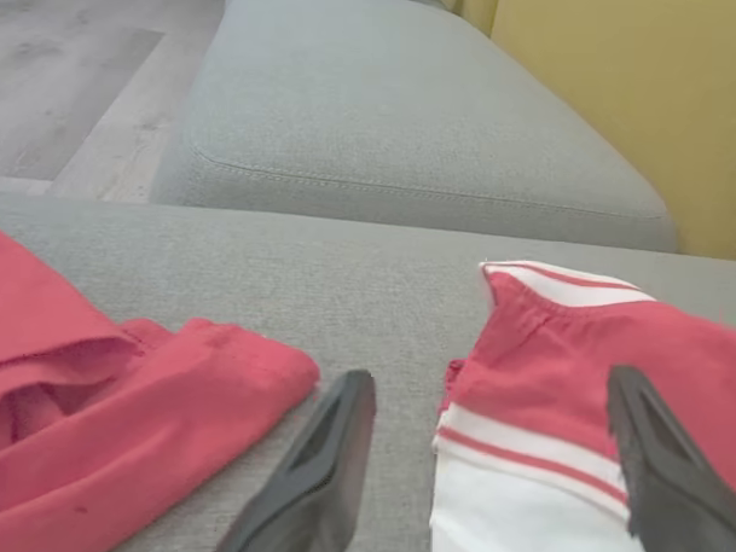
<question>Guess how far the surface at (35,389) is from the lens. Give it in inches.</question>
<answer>8.0</answer>
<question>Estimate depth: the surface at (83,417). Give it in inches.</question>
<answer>7.6</answer>
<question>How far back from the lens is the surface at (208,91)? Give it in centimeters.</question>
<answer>70.0</answer>
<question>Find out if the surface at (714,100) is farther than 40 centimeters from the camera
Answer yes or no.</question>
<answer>Yes.</answer>
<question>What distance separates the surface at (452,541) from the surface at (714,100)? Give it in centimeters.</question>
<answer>68.2</answer>
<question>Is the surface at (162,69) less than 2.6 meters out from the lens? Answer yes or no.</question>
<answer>Yes.</answer>
